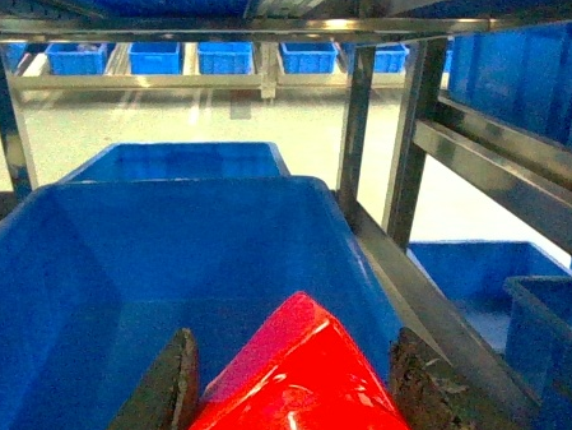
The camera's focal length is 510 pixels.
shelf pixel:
(395, 171)
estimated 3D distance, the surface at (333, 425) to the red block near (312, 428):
0.3 cm
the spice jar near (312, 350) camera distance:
spice jar not visible
